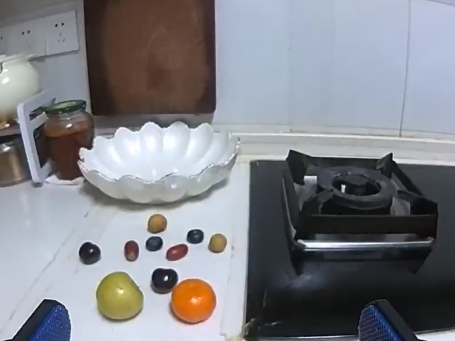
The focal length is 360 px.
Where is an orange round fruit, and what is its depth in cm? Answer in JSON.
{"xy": [191, 297], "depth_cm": 33.6}
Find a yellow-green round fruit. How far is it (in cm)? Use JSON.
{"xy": [117, 292], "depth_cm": 33.1}
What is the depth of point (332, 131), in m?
0.73
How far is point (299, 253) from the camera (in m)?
0.43
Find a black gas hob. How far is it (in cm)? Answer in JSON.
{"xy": [313, 274], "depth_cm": 39.5}
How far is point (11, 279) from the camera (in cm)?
40.2
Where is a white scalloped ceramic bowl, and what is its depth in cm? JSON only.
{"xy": [152, 165], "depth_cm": 69.6}
